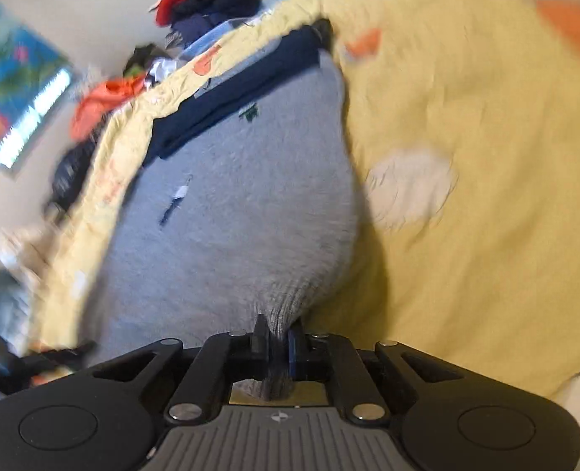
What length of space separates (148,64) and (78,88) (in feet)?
2.184

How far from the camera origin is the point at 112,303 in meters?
0.373

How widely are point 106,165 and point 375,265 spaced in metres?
0.893

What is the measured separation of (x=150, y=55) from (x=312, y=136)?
2865mm

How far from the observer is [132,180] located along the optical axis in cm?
52.1

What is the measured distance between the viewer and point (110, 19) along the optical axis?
79.78 inches

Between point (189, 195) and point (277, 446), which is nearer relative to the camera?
point (277, 446)

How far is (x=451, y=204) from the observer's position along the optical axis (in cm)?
17.9

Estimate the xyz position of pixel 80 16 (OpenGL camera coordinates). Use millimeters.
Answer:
(-1987, 2158, -1920)

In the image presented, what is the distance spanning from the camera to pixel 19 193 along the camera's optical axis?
164.5 cm

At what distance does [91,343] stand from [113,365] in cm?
39.2

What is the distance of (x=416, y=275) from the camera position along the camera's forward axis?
0.173 m

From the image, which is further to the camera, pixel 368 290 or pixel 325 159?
pixel 325 159

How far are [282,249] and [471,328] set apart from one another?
0.474 feet

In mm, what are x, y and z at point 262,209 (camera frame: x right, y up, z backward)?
(-24, 23, -275)

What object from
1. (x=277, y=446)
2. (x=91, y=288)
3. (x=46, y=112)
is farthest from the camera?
(x=46, y=112)

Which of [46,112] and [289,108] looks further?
[46,112]

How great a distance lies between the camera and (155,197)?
1.440 feet

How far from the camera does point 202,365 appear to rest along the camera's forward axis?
0.074m

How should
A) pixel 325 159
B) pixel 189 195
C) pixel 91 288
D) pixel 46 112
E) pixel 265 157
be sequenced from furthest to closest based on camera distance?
pixel 46 112
pixel 91 288
pixel 189 195
pixel 265 157
pixel 325 159

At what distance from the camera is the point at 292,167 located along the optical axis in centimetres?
28.0

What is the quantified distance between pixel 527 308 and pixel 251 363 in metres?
0.139

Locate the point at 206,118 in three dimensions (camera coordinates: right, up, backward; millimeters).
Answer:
(-129, 185, -452)
